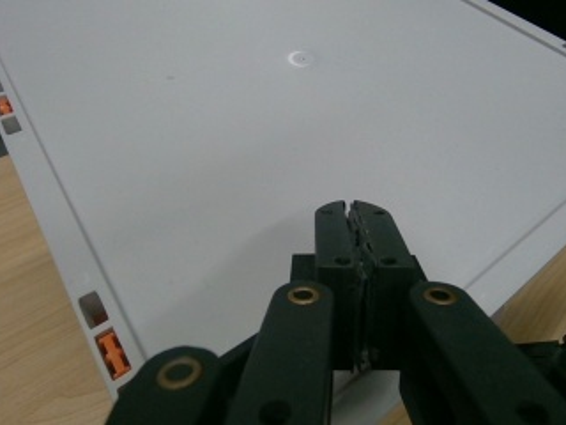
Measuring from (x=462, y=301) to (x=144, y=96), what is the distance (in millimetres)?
139

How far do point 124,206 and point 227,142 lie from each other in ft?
0.14

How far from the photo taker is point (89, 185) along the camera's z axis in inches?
5.03

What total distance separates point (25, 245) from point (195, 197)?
25.3 cm

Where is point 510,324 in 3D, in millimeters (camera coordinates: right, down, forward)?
(169, 84, 273)

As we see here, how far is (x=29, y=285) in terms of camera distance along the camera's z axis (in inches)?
11.41

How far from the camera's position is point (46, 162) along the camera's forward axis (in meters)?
0.13

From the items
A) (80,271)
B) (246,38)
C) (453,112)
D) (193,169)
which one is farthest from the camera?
(246,38)

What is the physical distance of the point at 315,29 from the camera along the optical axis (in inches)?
7.49

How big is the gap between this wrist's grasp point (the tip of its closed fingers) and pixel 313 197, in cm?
2.0

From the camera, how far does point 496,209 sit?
0.12 metres

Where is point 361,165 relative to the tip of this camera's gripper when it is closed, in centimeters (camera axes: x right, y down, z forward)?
(1.1, -2.4, 2.3)

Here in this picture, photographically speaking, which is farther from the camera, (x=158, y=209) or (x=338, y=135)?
(x=338, y=135)

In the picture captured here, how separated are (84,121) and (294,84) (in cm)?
8.3

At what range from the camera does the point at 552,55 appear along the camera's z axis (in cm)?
18.1

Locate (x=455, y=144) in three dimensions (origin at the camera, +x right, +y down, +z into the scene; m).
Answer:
(0.066, -0.026, 0.143)

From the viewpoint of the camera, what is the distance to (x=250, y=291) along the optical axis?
10.6 centimetres

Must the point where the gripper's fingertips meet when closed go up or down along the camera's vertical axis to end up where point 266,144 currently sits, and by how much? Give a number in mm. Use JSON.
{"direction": "up", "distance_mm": 32}

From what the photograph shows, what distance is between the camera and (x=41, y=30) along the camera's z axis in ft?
0.59

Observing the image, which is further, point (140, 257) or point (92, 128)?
point (92, 128)

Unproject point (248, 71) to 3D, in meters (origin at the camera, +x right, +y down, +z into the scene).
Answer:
(-0.015, -0.061, 0.167)

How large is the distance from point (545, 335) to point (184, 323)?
0.927 ft

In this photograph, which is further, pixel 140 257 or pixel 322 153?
pixel 322 153

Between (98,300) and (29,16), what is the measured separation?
158 millimetres

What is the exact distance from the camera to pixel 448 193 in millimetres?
129

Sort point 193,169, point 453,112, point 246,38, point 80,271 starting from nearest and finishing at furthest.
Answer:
point 80,271 < point 193,169 < point 453,112 < point 246,38

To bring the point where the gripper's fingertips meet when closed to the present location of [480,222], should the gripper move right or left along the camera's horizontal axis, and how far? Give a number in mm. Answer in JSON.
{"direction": "right", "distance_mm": 47}
